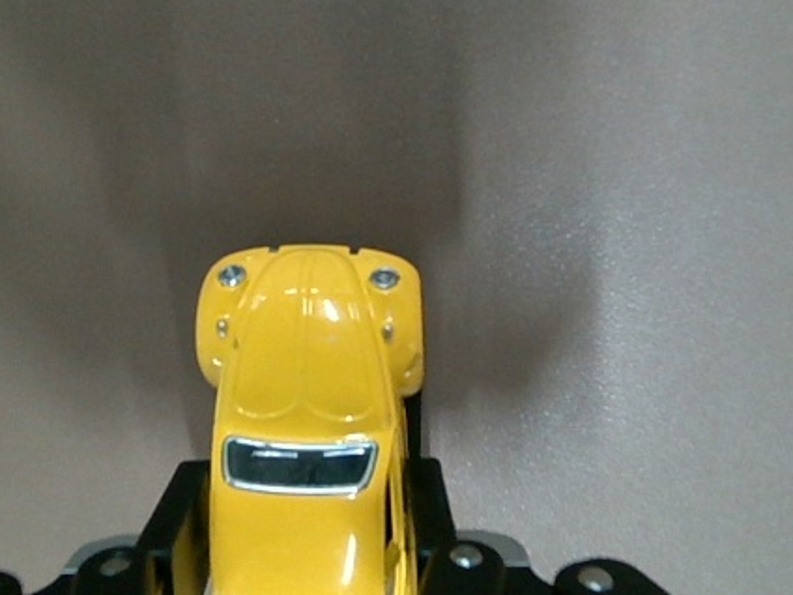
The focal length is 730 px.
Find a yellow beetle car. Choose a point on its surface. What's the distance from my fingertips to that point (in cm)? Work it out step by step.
Where the fingertips would meet: pixel (310, 493), depth ≈ 16.4 cm
Yellow beetle car: pixel (309, 343), depth ≈ 12.9 cm
Forward = object depth − fingertip depth = 12.9 − 16.4 = -3.5 cm
Right of the fingertips ≈ 0.2 cm
Down from the fingertips ≈ -3.9 cm
Straight-line distance = √(forward² + right² + down²) = √((-3.5)² + 0.2² + (-3.9)²) = 5.2 cm
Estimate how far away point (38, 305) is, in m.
0.17
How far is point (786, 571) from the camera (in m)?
0.16
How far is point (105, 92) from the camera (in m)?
0.15
